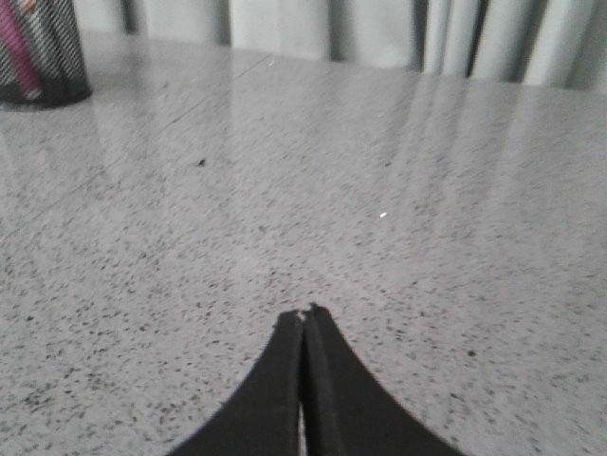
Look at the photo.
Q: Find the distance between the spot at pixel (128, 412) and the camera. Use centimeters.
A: Looks like 16.7cm.
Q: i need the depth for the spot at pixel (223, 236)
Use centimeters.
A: The spot at pixel (223, 236) sits about 25.6cm away.
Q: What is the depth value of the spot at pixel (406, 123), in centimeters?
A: Estimated at 41.4cm.
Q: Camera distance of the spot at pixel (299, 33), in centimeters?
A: The camera is 57.5cm from the spot at pixel (299, 33).
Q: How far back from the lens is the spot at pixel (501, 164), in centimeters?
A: Approximately 35.1cm.
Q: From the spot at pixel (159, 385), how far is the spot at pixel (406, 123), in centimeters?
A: They're about 31.4cm apart.
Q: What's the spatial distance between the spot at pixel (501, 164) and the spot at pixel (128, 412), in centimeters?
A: Straight line: 29.9cm.
